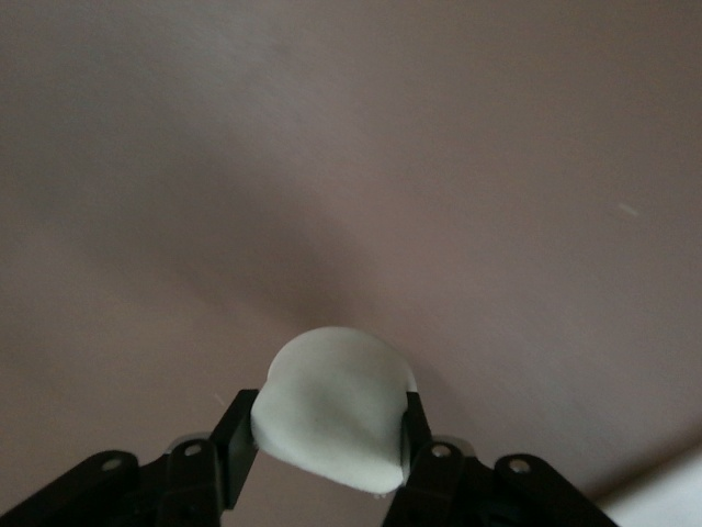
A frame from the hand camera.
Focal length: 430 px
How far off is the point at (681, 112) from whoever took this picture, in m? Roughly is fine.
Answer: 0.21 m
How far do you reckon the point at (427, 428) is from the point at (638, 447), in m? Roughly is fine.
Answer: 0.17 m
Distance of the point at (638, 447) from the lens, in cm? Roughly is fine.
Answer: 23 cm
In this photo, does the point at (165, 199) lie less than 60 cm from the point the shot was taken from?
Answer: yes
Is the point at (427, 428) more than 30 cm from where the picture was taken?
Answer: no
